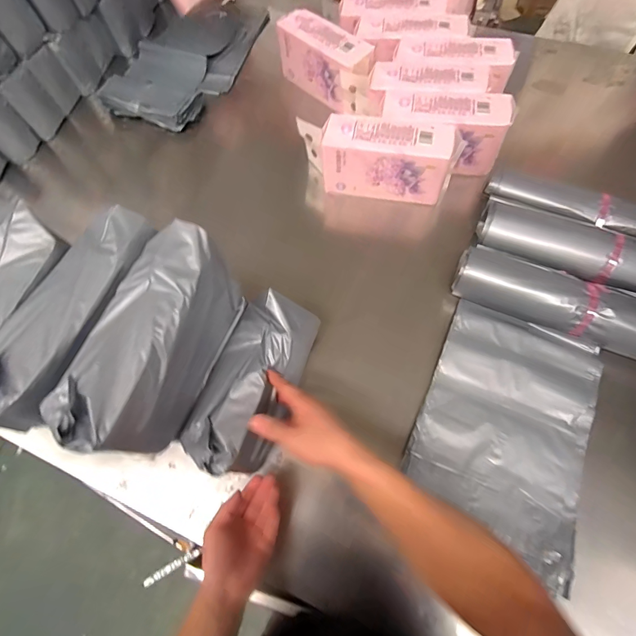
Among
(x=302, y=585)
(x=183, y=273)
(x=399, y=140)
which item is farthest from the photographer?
(x=399, y=140)

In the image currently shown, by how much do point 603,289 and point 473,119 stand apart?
1.274 feet

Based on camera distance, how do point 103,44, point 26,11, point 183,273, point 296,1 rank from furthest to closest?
point 296,1 > point 103,44 > point 26,11 > point 183,273

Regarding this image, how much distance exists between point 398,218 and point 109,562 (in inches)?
68.71

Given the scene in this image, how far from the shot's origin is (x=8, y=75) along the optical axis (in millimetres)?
806

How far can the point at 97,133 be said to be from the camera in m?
1.018

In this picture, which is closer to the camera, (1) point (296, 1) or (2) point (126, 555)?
(1) point (296, 1)

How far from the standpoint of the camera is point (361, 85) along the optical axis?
790mm

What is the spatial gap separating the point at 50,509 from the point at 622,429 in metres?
1.940

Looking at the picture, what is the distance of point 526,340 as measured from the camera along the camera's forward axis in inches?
25.28

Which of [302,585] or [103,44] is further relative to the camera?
[103,44]

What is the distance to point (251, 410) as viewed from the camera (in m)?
0.497

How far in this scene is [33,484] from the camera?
56.25 inches

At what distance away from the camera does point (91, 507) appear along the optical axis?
1.532 m

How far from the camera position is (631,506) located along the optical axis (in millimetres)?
791

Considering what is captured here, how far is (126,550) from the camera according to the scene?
1.523 meters

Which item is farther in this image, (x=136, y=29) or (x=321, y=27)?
(x=136, y=29)

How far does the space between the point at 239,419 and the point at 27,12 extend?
105.4cm

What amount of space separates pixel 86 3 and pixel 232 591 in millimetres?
1315

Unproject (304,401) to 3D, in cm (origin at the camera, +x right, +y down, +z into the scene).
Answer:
(-1.7, 10.5, 46.3)

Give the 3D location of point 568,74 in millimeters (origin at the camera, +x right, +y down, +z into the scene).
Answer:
(690, -671, 1010)

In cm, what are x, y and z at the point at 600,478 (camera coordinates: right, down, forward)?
(67.4, 38.3, 87.3)

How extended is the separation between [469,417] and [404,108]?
1.946 feet
